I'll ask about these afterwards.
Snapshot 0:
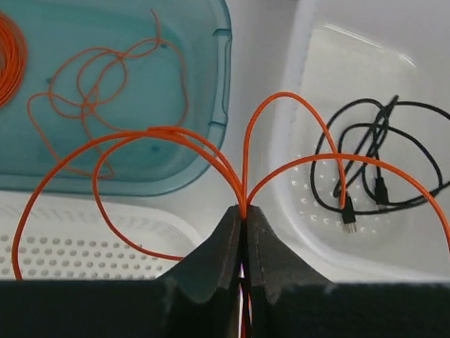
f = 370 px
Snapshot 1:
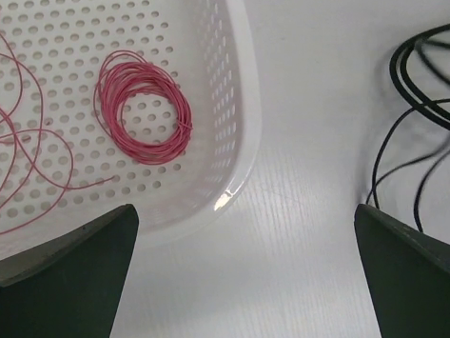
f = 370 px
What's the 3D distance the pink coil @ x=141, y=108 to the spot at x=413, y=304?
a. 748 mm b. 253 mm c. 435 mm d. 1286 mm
b. 253 mm
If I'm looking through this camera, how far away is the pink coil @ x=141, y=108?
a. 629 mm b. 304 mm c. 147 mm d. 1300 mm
b. 304 mm
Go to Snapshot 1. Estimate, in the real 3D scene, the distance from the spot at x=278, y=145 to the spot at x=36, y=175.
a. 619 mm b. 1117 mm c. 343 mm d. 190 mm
d. 190 mm
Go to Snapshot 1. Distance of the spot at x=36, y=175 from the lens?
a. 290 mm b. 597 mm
a. 290 mm
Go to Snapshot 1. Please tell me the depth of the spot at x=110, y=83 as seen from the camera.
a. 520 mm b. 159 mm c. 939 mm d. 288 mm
d. 288 mm
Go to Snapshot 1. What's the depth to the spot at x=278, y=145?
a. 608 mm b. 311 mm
b. 311 mm
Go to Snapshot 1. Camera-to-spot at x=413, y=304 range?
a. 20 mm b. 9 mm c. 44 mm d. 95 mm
d. 95 mm
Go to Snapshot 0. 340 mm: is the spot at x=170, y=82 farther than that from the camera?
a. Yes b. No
a. Yes
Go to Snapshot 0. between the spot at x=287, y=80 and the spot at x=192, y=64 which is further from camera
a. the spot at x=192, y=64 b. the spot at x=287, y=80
a. the spot at x=192, y=64
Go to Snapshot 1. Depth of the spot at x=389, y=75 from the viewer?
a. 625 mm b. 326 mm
b. 326 mm
